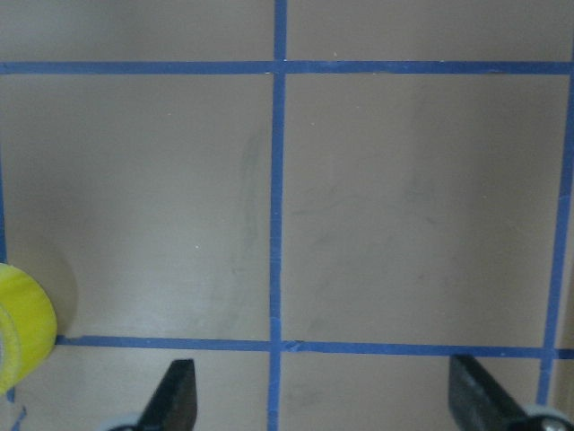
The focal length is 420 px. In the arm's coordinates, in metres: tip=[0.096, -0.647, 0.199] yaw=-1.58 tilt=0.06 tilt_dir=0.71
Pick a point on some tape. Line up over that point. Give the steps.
Tape: pixel (27, 312)
Where the gripper would land: (312, 266)
Offset right in the picture ≈ -0.236 m
Offset up in the picture ≈ -0.029 m
Picture right, in the arm's axes = (cos(yaw), sin(yaw)) = (cos(-1.58), sin(-1.58)) = (-0.009, -1.000)
Picture up, in the arm's axes = (-sin(yaw), cos(yaw)) = (1.000, -0.009)
Move = offset right · picture right + offset up · picture up = -0.236 · (-0.009, -1.000) + (-0.029) · (1.000, -0.009) = (-0.027, 0.236) m
Target = tip + move = (0.096, -0.647) + (-0.027, 0.236) = (0.069, -0.411) m
Distance to move = √((-0.027)² + 0.236²) = 0.238 m
Lined up before the move (within 0.02 m)? 0.238 ≥ 0.02, so no
